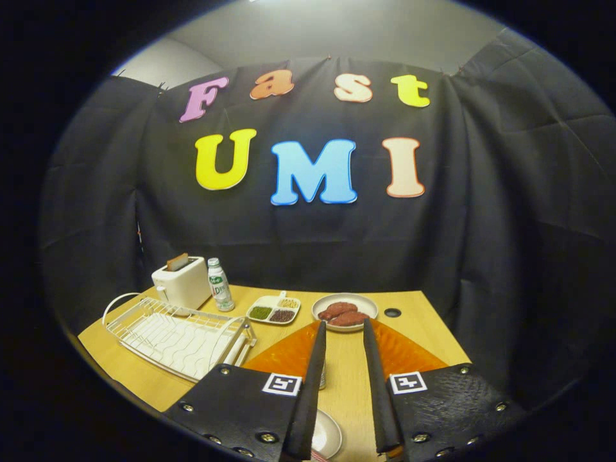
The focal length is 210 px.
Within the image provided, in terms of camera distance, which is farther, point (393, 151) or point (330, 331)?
point (393, 151)

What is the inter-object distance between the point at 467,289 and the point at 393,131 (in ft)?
2.774

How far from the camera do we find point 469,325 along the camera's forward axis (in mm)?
603

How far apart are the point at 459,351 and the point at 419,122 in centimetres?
101.0

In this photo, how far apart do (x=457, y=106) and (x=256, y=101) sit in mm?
948

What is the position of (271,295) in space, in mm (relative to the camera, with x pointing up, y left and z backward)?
(-265, 140, -730)

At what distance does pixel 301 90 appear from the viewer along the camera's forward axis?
0.774m

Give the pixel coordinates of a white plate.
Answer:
[328, 437]

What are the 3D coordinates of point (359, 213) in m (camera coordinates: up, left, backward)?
(0.081, -0.200, -0.804)

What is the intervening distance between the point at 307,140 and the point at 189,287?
0.758 meters

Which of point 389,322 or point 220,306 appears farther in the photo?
point 220,306

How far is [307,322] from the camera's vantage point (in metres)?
0.544

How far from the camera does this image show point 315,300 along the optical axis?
67.8cm

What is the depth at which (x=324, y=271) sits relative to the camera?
837mm

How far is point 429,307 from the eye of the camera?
21.60 inches

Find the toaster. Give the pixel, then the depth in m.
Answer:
(181, 282), 0.541 m

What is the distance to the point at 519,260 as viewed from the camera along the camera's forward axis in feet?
1.476

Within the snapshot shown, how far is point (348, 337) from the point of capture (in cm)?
46.0

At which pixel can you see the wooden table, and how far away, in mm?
(432, 327), 440 mm

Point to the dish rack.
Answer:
[178,337]
